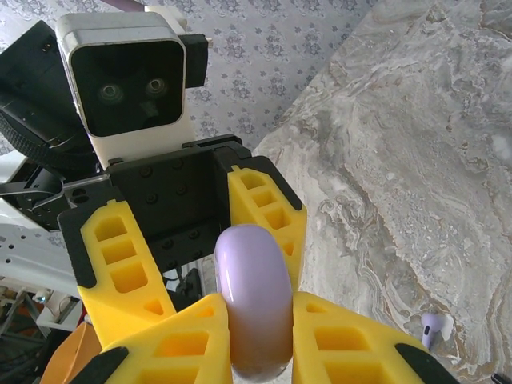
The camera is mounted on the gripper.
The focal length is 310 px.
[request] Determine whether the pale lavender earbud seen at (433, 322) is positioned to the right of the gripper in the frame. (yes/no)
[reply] Yes.
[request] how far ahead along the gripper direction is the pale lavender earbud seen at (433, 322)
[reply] 12.2 cm forward.
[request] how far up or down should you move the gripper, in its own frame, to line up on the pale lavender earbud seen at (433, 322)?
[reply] Offset is 14.1 cm down.
